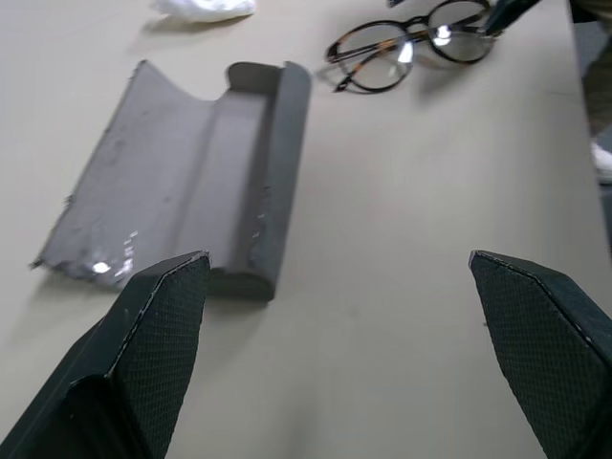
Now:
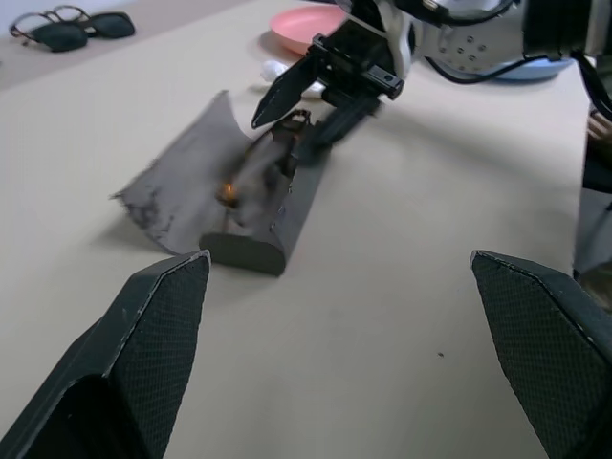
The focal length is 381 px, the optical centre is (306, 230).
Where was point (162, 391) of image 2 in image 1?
on the gripper
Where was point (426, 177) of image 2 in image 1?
[398, 95]
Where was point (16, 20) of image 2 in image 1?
out of view
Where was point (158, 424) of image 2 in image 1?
on the gripper
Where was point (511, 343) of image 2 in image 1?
on the gripper
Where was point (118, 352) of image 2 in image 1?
on the gripper
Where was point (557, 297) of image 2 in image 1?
on the gripper
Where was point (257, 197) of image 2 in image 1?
moved
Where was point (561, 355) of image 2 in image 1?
on the gripper
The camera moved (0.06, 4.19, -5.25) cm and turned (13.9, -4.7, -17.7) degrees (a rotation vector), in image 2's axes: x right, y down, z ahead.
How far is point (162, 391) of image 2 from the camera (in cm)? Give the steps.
Match in image 1: it moves with the camera, so can't triangulate
Depth by eye ≈ 7.0 cm
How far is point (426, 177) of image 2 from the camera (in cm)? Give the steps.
Match in image 1: (398, 95)
Lens distortion: small
Without the rotation = (398, 95) rotated by (-13.9, 4.7, 17.7) degrees = (449, 227)
Shift in y = 227 - 177 = 50 px
Pixels from centre = 227 - 230 = -3 px
Depth = (focal length * move down - pixels from centre * move ahead) / shift = (381 * 4.19 - (-3) * (-5.25)) / 50 = (1596.39 - 15.75) / 50 = 1580.64 / 50 = 31.6 cm
